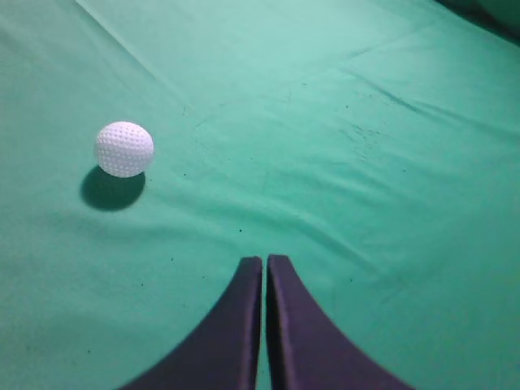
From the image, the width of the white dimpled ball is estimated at 38 millimetres.
